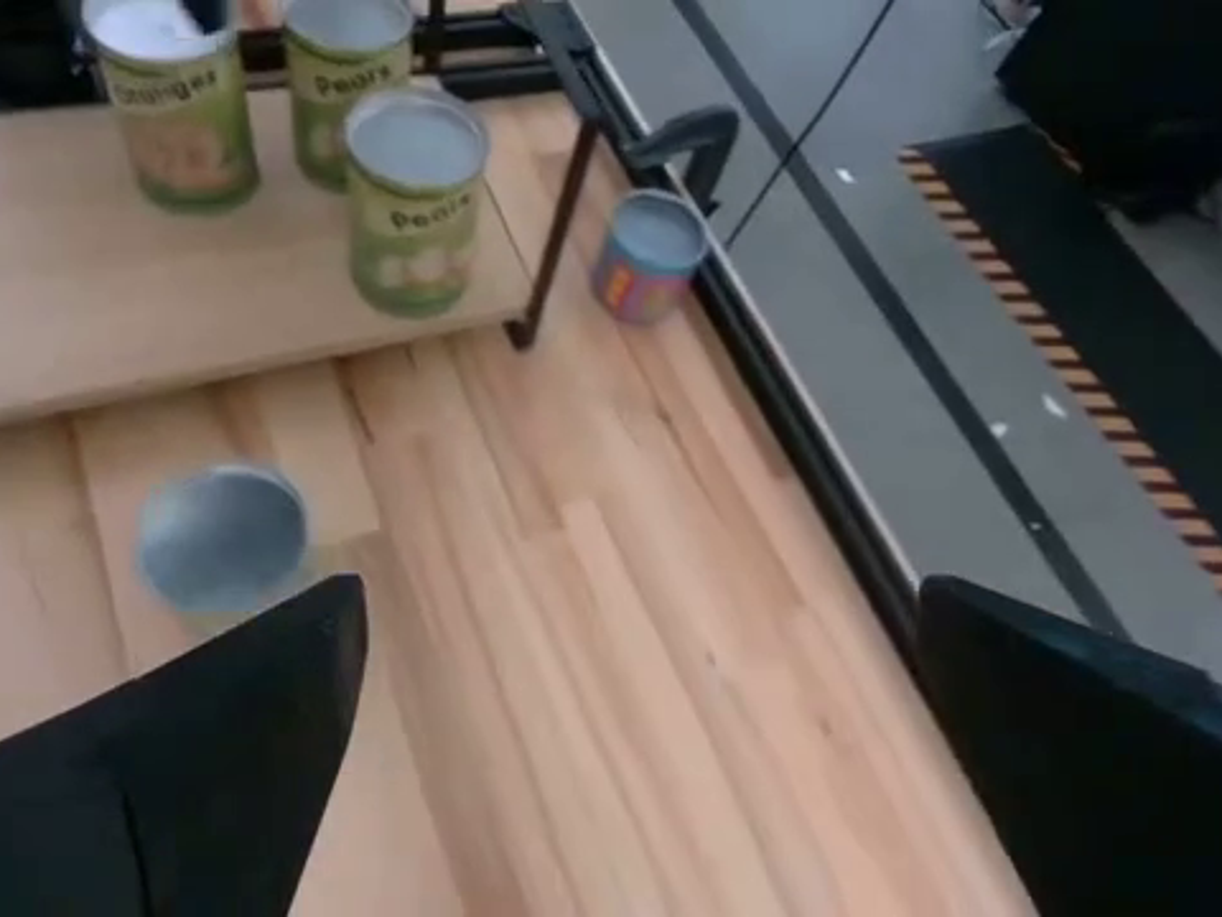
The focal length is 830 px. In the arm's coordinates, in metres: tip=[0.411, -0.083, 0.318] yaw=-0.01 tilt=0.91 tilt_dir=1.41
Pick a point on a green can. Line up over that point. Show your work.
Green can: pixel (171, 67)
Where the gripper would land: (463, 851)
Error right in the picture ≈ -0.172 m
Error up in the picture ≈ 0.313 m
Picture right, in the arm's axes = (cos(yaw), sin(yaw)) = (cos(-0.01), sin(-0.01)) = (1.000, -0.010)
Picture up, in the arm's axes = (-sin(yaw), cos(yaw)) = (0.010, 1.000)
Move = error right × picture right + error up × picture up = -0.172 × (1.000, -0.010) + 0.313 × (0.010, 1.000) = (-0.169, 0.315) m
Goal = tip + move = (0.411, -0.083) + (-0.169, 0.315) = (0.242, 0.232) m
Length of the move = √((-0.169)² + 0.315²) = 0.357 m
Lined up before the move (within 0.02 m)? 0.357 ≥ 0.02, so no
